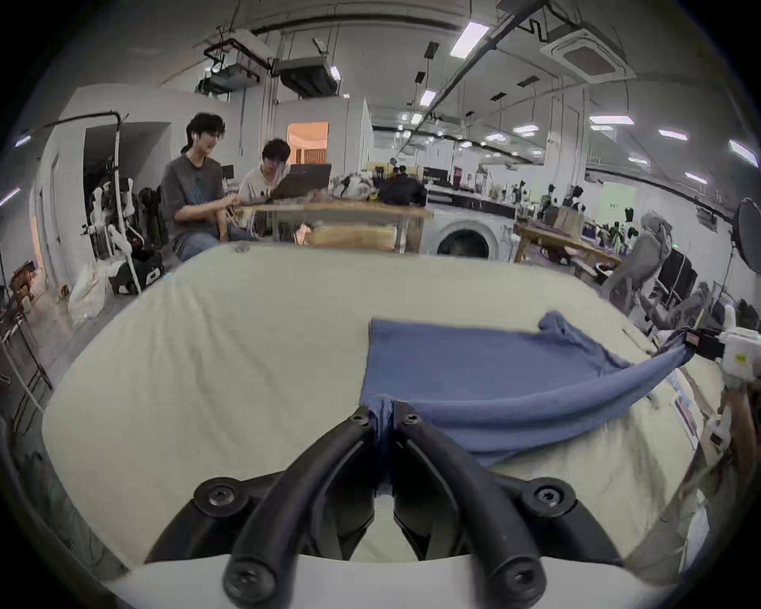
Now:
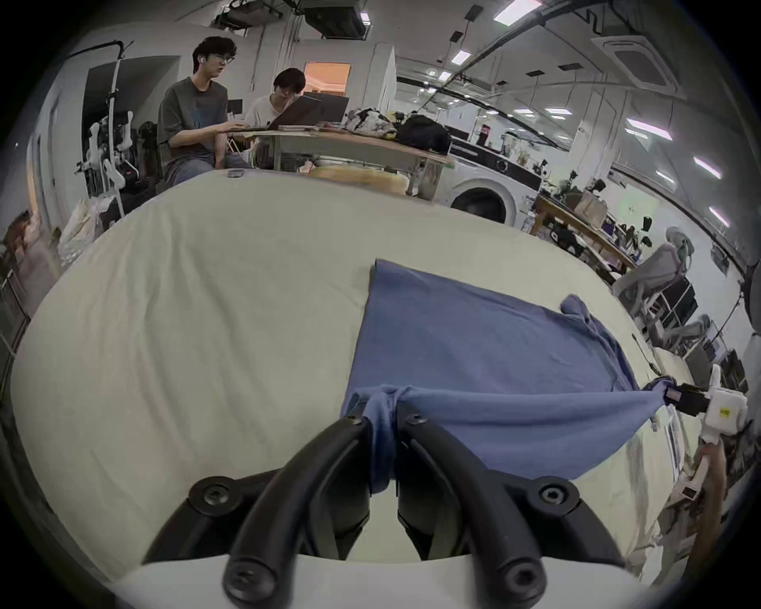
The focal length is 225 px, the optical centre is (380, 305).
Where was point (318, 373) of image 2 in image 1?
[340, 409]
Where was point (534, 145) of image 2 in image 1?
[511, 167]
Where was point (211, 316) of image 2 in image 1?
[250, 376]
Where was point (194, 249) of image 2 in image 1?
[223, 322]
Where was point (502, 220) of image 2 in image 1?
[486, 254]
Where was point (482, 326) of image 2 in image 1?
[467, 357]
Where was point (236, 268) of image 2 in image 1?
[263, 337]
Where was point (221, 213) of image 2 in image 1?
[238, 289]
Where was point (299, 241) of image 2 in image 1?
[310, 310]
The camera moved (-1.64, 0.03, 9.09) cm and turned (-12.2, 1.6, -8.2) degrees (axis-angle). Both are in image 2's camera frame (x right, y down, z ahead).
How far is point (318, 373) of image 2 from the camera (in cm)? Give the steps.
In image 1: (340, 409)
Lens distortion: too large to triangulate
Depth ≈ 22.1 cm
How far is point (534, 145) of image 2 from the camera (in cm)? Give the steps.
In image 1: (511, 167)
Lens distortion: too large to triangulate
Depth ≈ 496.1 cm
